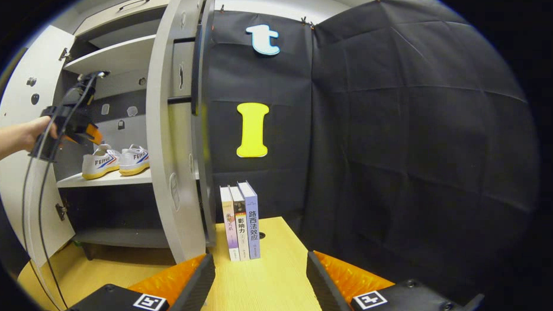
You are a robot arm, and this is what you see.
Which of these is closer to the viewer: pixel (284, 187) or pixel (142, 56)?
Pixel (142, 56)

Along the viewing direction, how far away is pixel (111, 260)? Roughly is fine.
13 inches

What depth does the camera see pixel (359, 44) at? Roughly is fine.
27 inches

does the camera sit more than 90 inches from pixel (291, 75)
No

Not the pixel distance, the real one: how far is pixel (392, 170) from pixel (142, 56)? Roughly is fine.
40 inches

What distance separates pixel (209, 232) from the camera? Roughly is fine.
17 inches

